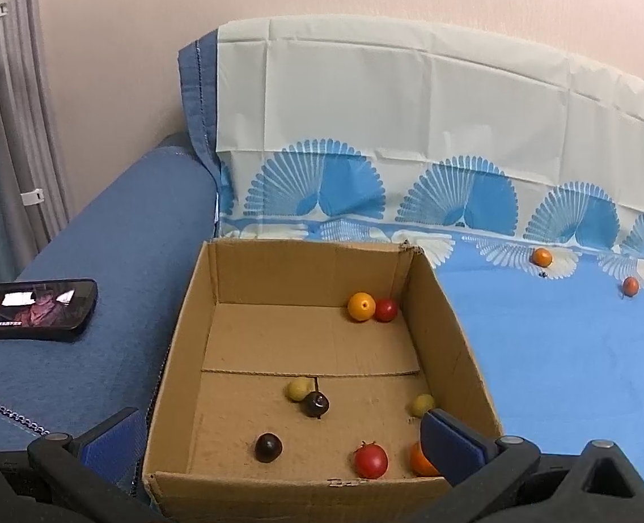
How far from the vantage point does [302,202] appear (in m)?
0.82

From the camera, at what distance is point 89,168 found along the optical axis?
99.5cm

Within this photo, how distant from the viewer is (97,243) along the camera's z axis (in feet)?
1.52

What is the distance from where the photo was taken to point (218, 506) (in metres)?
0.27

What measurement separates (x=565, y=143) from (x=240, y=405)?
0.83 meters

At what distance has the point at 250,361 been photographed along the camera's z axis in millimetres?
494

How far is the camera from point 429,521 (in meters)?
0.06

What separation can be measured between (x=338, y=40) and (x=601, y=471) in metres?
0.80

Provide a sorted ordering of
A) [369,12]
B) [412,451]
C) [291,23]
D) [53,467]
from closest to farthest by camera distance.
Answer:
[53,467]
[412,451]
[291,23]
[369,12]

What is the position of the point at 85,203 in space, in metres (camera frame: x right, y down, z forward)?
(-0.656, -0.180, 1.044)

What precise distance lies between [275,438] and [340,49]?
2.218 feet

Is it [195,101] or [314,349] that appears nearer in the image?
[314,349]

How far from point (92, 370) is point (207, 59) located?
632 millimetres

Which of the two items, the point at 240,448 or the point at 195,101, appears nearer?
the point at 240,448

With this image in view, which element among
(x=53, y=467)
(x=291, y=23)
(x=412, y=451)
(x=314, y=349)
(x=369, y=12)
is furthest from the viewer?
(x=369, y=12)

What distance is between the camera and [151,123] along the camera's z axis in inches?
37.26

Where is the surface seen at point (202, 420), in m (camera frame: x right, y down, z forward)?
(-0.126, 0.168, 0.412)

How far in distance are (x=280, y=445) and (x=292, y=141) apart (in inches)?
22.45

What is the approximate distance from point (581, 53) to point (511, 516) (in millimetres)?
1149

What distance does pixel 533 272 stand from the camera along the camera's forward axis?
2.481 ft

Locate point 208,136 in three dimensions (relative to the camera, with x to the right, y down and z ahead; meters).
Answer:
(-0.214, -0.245, 0.771)

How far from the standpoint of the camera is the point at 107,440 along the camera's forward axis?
0.10m
